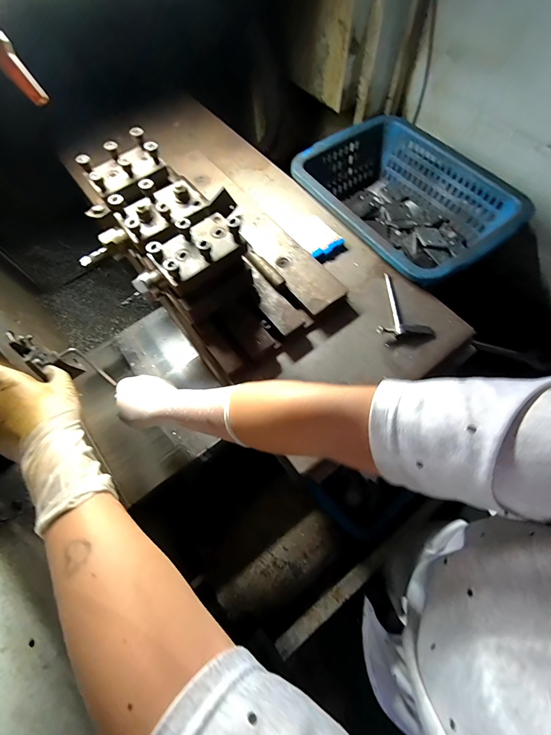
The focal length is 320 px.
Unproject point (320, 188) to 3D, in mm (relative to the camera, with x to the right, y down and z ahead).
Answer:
(73, -291, 516)

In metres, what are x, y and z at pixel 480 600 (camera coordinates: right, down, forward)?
(0.135, 0.153, 0.209)

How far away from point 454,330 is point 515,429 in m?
0.296

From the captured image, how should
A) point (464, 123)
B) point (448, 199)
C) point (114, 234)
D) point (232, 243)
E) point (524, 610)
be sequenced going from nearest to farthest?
point (524, 610)
point (232, 243)
point (114, 234)
point (448, 199)
point (464, 123)

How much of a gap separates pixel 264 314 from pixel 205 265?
10.8 centimetres

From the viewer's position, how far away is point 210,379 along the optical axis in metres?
0.527

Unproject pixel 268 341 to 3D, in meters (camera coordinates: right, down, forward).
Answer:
(-0.009, -0.033, 0.409)

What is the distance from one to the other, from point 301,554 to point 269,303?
1.630 feet

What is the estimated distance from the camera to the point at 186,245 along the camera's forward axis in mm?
357

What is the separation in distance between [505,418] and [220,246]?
1.010 ft

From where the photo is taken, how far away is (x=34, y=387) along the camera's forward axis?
28.8cm

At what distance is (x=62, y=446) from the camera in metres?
0.258

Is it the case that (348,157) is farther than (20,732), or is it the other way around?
(348,157)

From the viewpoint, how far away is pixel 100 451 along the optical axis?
498 mm

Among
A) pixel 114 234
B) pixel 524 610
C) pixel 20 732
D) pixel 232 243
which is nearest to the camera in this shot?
pixel 524 610

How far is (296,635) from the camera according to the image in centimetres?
50.2

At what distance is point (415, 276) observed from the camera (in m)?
0.443

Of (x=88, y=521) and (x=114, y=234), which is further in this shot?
(x=114, y=234)

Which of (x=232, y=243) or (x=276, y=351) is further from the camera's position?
(x=276, y=351)

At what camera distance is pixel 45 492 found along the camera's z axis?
235mm

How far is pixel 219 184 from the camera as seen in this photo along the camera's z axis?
1.697ft

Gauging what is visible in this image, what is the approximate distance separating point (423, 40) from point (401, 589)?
0.981m

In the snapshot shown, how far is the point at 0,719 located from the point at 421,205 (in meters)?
0.839
